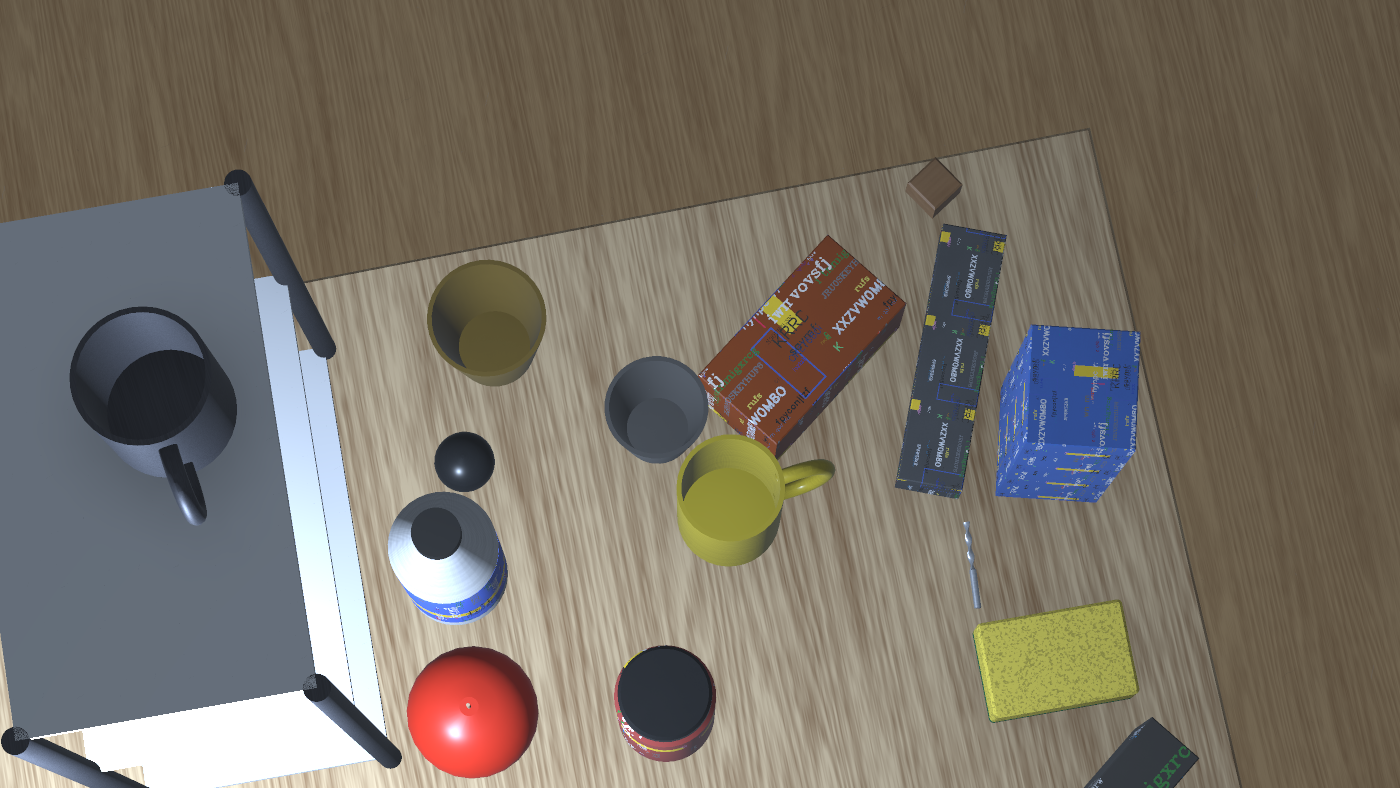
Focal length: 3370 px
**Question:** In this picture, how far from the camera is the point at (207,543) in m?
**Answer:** 1.76

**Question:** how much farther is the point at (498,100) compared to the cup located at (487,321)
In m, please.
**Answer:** 0.78

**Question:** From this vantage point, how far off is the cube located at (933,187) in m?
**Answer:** 2.23

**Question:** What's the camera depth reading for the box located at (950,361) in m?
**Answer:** 2.20

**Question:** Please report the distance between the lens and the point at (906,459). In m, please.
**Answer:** 2.19

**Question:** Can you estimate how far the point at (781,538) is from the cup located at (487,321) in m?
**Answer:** 0.24

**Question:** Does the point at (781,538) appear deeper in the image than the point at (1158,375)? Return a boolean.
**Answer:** False

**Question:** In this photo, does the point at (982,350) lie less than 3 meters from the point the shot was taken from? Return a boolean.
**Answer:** True

